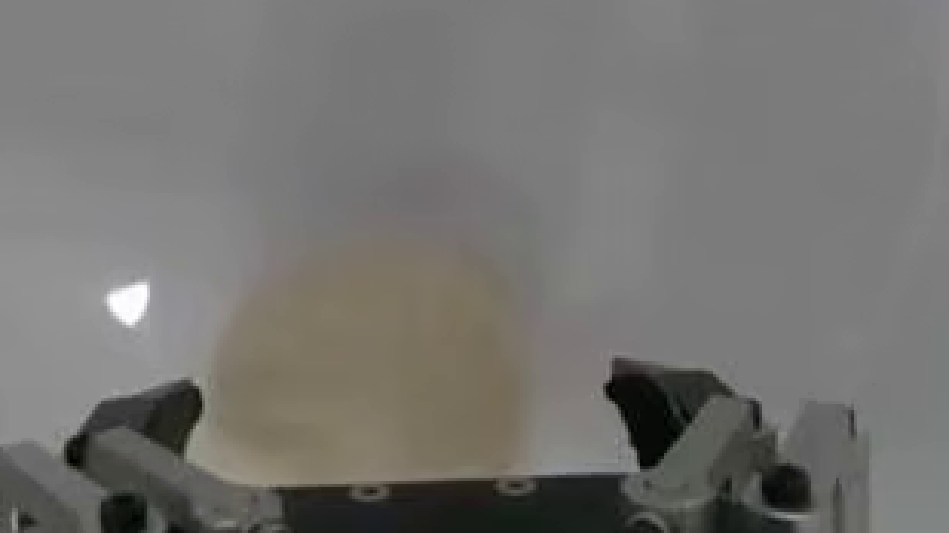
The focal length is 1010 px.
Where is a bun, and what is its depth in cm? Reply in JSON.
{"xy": [371, 369], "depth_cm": 26.2}
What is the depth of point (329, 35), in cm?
26.8
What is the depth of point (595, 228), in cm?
27.5
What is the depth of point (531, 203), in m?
0.274
